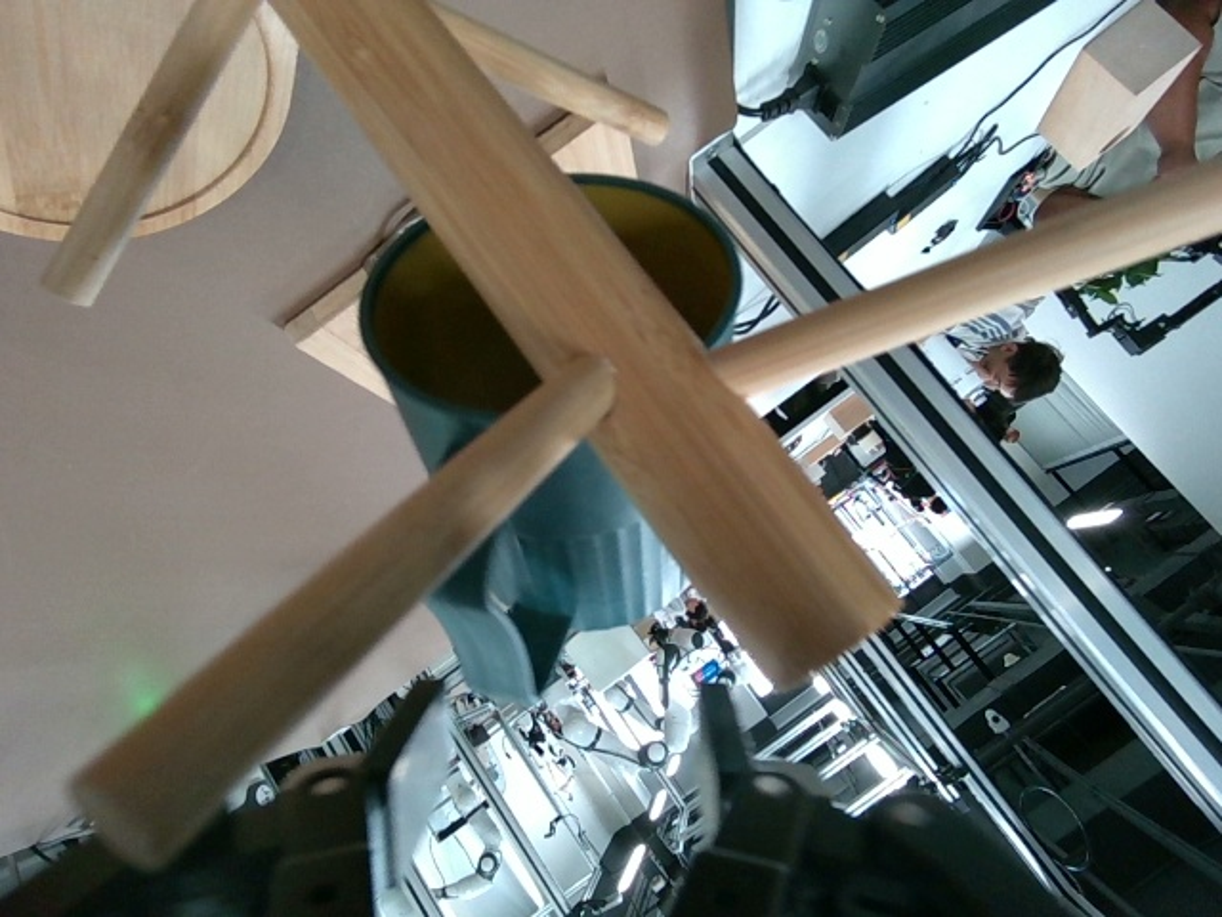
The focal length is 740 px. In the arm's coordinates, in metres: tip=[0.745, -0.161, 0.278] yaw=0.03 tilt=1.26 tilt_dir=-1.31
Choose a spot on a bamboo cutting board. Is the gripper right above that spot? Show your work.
Bamboo cutting board: at (79, 58)
Where the gripper would land: (527, 683)
Offset right in the image ≈ -0.010 m
Offset up in the image ≈ -0.020 m, ignoring height (the point only appears above the landing spot because of the viewpoint)
Image right, in the arm's axes = (cos(yaw), sin(yaw)) = (cos(0.03), sin(0.03)) = (1.000, 0.030)
Image up, in the arm's axes = (-sin(yaw), cos(yaw)) = (-0.030, 1.000)
Move = offset right × image right + offset up × image up = -0.010 × (1.000, 0.030) + (-0.020) × (-0.030, 1.000) = (-0.009, -0.020) m
Goal = tip + move = (0.745, -0.161) + (-0.009, -0.020) = (0.736, -0.181) m
Distance to move = √((-0.009)² + (-0.020)²) = 0.022 m
Lined up (within 0.02 m)? 0.022 ≥ 0.02, so no
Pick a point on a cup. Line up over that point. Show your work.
Cup: at (575, 562)
Where the gripper would land: (527, 683)
Offset right in the image ≈ 0.024 m
Offset up in the image ≈ 0.015 m
Image right, in the arm's axes = (cos(yaw), sin(yaw)) = (cos(0.03), sin(0.03)) = (1.000, 0.030)
Image up, in the arm's axes = (-sin(yaw), cos(yaw)) = (-0.030, 1.000)
Move = offset right × image right + offset up × image up = 0.024 × (1.000, 0.030) + 0.015 × (-0.030, 1.000) = (0.024, 0.016) m
Goal = tip + move = (0.745, -0.161) + (0.024, 0.016) = (0.769, -0.145) m
Distance to move = √(0.024² + 0.016²) = 0.029 m
Lined up before the move (within 0.02 m)? 0.029 ≥ 0.02, so no
